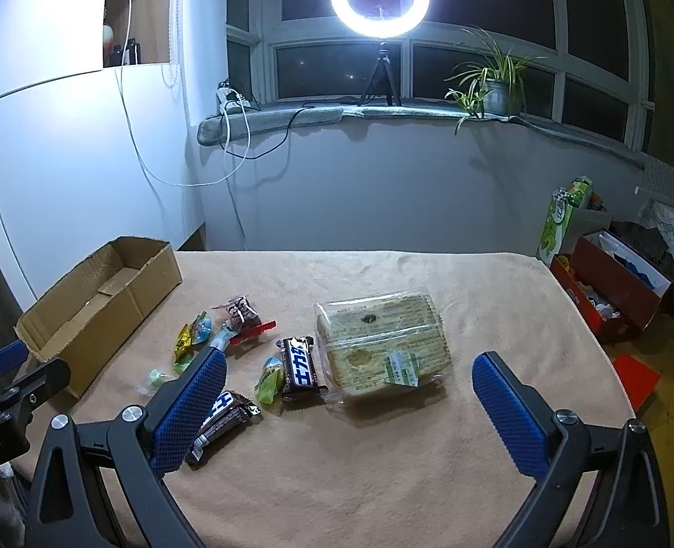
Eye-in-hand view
Ranking the surface at (373,56) and the surface at (202,404) by depth, the farther comes out as the surface at (373,56).
The distance from the camera to the surface at (340,291) is 38.2cm.
The distance from the camera to the surface at (184,269) is 43.7cm.
The z-distance from the camera to the surface at (269,336) is 32.2cm.
The estimated depth of the surface at (371,523) from the camera is 15.7cm.
The surface at (490,271) is at a depth of 39.9cm.
